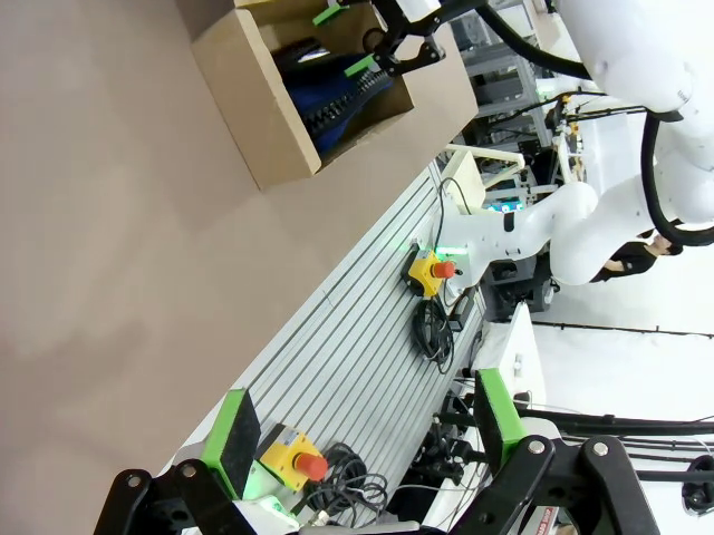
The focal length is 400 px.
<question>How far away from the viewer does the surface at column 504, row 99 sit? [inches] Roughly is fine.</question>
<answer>89</answer>
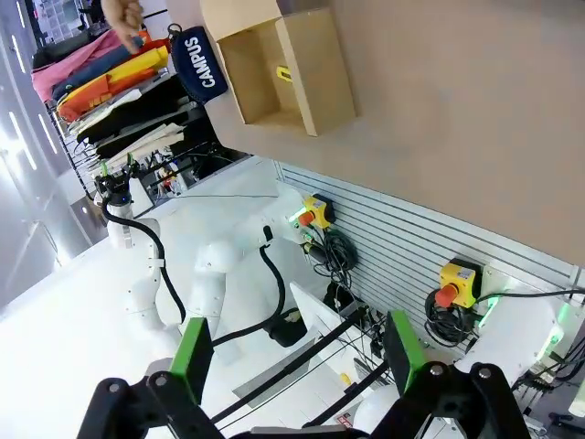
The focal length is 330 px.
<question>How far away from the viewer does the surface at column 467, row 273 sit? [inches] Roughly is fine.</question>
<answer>24</answer>
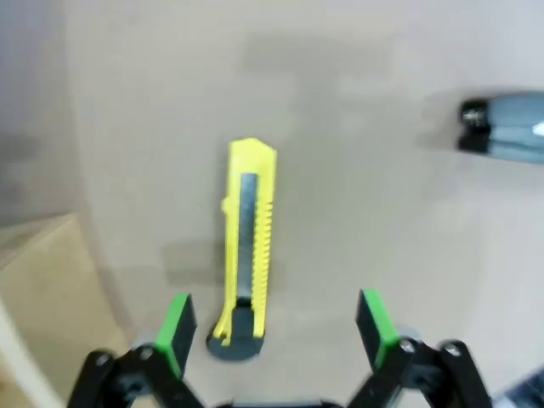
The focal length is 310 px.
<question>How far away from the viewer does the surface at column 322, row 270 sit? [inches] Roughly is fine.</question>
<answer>7</answer>
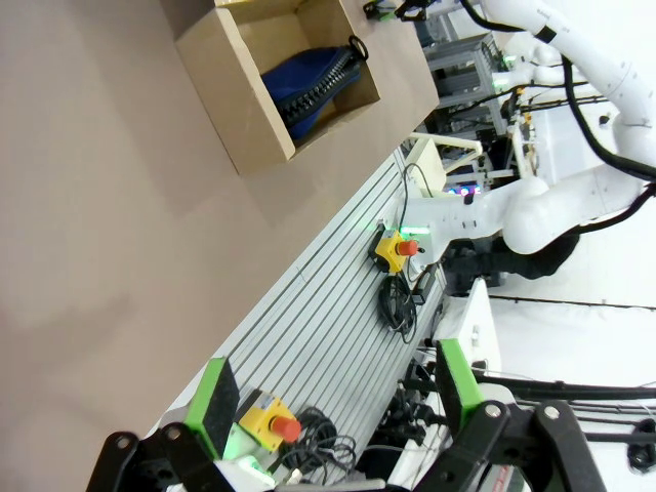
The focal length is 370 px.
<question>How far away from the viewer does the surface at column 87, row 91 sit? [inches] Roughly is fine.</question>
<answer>11</answer>
